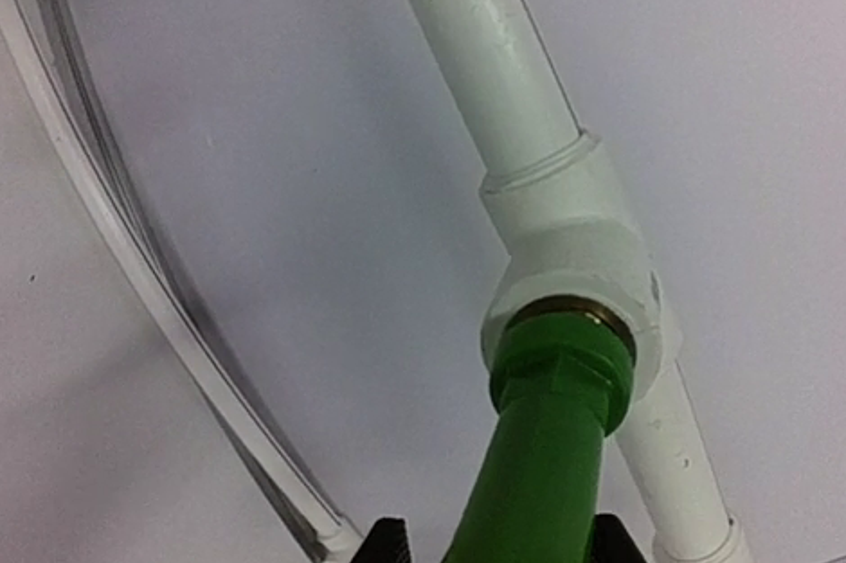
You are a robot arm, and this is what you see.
What is the lateral distance, with direction, from the gripper tips to the green faucet located at (539, 470)?
Best guess: 0.004 m right.

Which way is the tee fitting located at (575, 236) from the gripper, left or right?
The tee fitting located at (575, 236)? right.

How much farther forward along the approach axis is the tee fitting located at (575, 236) than the fingertips?
0.059 m from the fingertips.

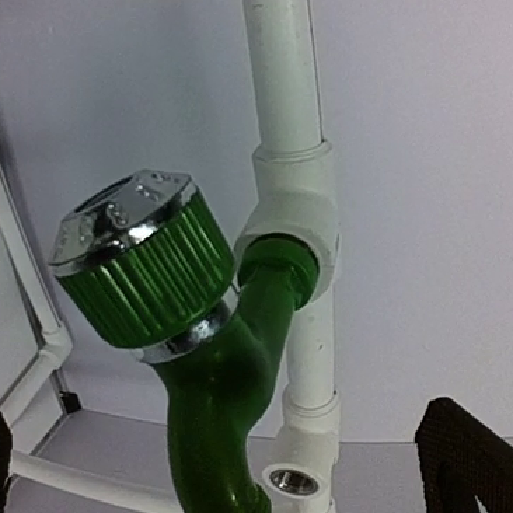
What is the lateral distance, with direction, from the gripper tips to the white tee fitting located at (299, 219)?
Best guess: 0.028 m right.

How much farther forward along the approach axis is the white tee fitting located at (299, 219) than the fingertips?
0.088 m from the fingertips.

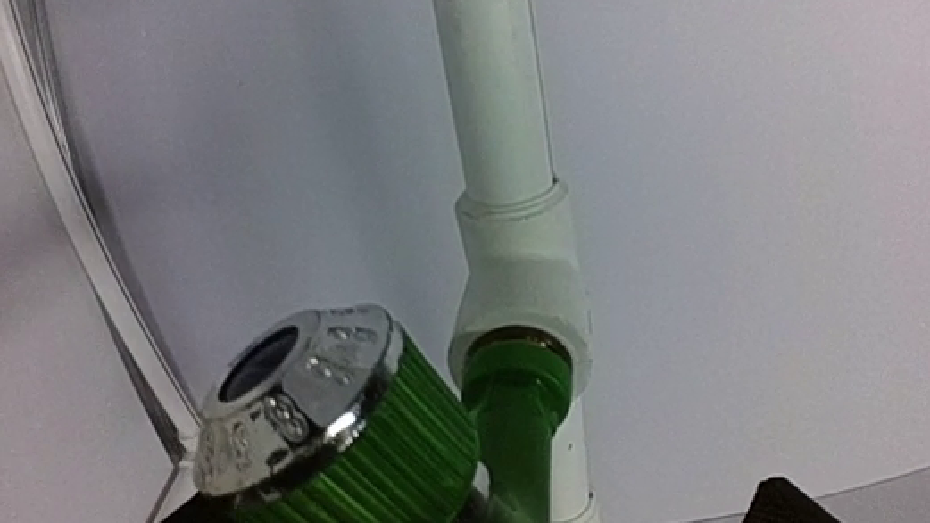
What is the lateral distance, with direction, from the gripper tips to the white tee fitting located at (520, 272)?
Best guess: 0.004 m right.

How much farther forward along the approach axis is the white tee fitting located at (520, 272) than the fingertips?
0.074 m from the fingertips.

